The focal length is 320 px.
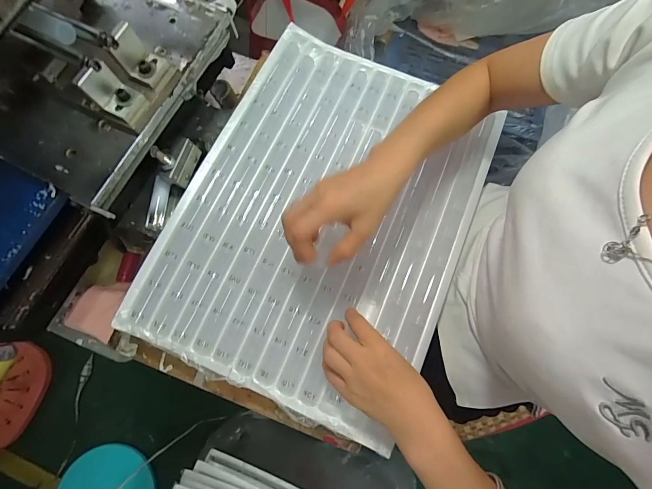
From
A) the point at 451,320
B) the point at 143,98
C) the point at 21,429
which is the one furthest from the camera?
the point at 21,429

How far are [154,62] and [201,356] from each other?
0.315 m

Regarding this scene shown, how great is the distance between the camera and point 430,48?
80.3cm

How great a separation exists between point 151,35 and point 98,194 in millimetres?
191

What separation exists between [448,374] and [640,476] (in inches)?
10.50

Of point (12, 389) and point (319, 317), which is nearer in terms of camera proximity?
point (319, 317)

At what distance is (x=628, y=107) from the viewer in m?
0.190

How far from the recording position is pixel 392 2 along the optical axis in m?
0.705

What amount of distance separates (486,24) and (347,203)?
755mm

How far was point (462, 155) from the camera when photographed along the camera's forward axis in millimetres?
422

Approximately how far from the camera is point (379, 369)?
0.968ft

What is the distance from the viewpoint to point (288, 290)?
38.2cm

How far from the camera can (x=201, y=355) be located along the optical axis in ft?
1.233

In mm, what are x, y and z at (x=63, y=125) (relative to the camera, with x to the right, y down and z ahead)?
(-264, -120, 327)

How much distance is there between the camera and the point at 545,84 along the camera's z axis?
0.907 feet

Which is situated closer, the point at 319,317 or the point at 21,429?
the point at 319,317

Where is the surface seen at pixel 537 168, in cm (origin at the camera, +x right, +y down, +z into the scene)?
(15.8, -5.7, 23.4)

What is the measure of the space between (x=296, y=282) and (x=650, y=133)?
0.319 m

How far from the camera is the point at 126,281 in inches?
19.49

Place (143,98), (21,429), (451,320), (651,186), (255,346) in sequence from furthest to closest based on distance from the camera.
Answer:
(21,429), (451,320), (255,346), (143,98), (651,186)

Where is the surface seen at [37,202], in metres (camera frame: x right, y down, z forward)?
(-0.290, -0.043, 0.329)

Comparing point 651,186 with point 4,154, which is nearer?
point 651,186

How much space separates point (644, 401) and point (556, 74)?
0.822 ft
